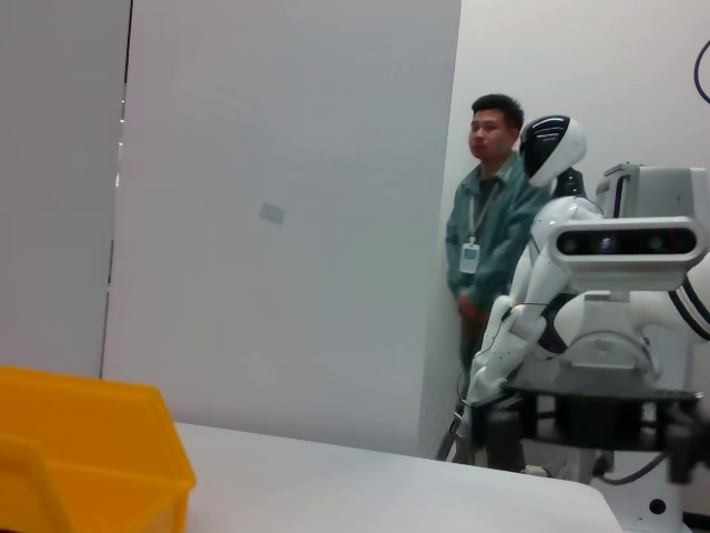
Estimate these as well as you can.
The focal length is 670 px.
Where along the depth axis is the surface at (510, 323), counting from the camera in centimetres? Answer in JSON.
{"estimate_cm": 186.1}
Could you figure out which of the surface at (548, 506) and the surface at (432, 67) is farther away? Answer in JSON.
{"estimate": "surface at (432, 67)"}
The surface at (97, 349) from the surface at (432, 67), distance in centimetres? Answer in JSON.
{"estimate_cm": 52.7}
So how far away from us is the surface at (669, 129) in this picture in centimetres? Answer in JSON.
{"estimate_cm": 239.5}
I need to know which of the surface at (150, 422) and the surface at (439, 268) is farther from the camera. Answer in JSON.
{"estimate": "surface at (439, 268)"}
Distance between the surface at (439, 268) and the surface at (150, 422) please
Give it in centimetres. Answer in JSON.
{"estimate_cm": 211.2}
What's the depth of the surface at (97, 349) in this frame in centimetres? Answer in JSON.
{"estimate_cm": 83.6}
